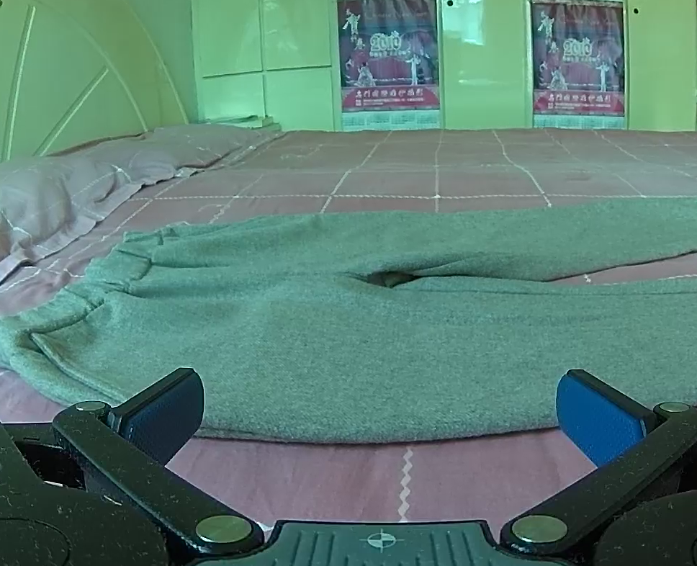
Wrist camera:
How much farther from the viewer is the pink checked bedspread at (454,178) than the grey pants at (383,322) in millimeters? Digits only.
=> 415
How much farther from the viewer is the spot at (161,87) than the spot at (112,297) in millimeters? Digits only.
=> 1261
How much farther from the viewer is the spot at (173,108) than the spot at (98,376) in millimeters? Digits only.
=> 1447
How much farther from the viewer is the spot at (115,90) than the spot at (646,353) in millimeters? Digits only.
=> 1098
